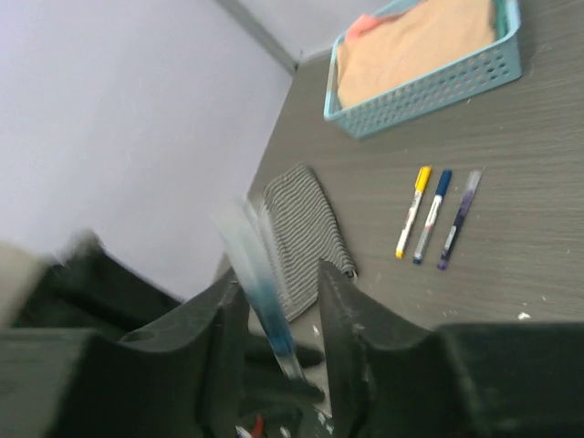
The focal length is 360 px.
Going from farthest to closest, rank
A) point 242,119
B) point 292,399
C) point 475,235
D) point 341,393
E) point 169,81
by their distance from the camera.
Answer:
point 242,119 → point 169,81 → point 475,235 → point 292,399 → point 341,393

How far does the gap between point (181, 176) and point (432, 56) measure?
1.771ft

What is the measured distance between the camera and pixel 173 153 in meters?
0.773

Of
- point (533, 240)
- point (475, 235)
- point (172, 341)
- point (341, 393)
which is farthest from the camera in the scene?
point (475, 235)

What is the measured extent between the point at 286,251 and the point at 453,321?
311 millimetres

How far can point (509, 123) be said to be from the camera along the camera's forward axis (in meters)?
0.471

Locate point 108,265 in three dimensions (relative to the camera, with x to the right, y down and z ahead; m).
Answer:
(-0.084, 0.020, 0.167)

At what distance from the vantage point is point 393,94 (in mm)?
540

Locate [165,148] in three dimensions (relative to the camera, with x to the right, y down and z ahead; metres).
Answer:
(-0.259, -0.160, 0.762)

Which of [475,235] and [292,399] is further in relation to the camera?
[475,235]

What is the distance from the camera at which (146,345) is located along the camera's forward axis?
0.067 meters

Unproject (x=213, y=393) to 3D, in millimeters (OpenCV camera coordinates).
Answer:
(-16, 38, 79)

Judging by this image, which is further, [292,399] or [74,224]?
[74,224]

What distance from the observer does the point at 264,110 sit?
3.025ft

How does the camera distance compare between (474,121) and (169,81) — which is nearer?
(474,121)

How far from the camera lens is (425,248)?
1.577 feet

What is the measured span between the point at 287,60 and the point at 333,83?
356 millimetres

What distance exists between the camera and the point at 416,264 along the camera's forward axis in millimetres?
481

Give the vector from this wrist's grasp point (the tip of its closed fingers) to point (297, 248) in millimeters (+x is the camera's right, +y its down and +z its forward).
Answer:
(21, 27, 486)

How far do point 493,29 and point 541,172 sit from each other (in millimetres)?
199

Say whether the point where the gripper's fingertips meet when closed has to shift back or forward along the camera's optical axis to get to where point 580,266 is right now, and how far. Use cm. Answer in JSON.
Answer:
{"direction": "forward", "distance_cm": 21.0}

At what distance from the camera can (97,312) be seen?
154 mm

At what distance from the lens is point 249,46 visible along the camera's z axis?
880 mm

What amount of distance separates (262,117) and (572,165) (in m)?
0.678

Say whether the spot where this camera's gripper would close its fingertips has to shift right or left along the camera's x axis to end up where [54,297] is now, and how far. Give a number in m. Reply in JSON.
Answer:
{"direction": "left", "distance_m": 0.093}

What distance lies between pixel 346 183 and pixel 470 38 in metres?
0.276

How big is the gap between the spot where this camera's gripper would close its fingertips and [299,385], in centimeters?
5.4
